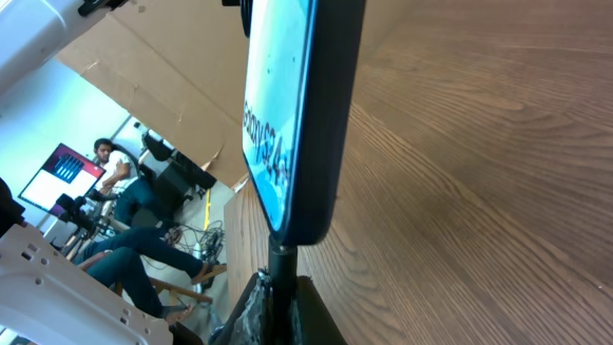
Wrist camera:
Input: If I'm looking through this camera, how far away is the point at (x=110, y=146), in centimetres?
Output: 339.1 cm or so.
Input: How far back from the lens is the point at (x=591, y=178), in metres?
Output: 0.336 m, roughly.
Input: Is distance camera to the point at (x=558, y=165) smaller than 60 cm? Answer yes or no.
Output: yes
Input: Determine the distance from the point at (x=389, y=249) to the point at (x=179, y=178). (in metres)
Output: My estimate is 3.369 m.
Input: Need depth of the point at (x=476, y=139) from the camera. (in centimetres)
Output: 46.0 cm or so.
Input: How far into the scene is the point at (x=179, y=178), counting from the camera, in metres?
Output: I'd estimate 3.504 m.
